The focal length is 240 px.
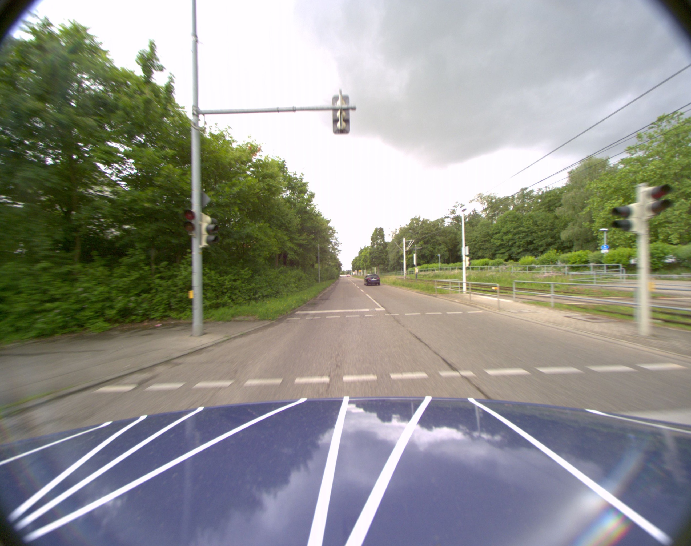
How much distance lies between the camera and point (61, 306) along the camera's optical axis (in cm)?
654

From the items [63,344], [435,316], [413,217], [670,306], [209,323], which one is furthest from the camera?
[413,217]

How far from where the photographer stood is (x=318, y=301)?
15.3m

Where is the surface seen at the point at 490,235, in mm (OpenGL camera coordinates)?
(38020, 10533, -64189)

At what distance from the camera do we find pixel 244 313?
29.8 ft

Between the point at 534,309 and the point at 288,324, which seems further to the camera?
the point at 534,309

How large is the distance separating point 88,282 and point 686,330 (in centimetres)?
1668

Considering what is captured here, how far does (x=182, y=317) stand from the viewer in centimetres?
842

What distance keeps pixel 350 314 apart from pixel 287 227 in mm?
8643

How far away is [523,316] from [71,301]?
1378cm

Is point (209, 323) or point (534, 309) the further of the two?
point (534, 309)

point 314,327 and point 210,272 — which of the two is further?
point 210,272

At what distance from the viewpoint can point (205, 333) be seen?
23.1 feet

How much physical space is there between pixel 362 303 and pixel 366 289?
11.5 meters

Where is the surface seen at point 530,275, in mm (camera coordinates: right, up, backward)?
(17326, 54, -22914)

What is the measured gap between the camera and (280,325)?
818cm

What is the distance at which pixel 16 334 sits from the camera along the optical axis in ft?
19.9

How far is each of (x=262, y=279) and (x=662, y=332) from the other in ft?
43.3

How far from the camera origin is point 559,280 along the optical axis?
1877cm

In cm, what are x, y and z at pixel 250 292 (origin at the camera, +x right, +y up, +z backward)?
(-428, -74, -1082)

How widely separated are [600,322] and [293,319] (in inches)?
379

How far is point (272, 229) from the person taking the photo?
14.9 m

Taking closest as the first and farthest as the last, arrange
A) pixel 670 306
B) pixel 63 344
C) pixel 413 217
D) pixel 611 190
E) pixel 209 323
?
pixel 63 344, pixel 209 323, pixel 670 306, pixel 611 190, pixel 413 217
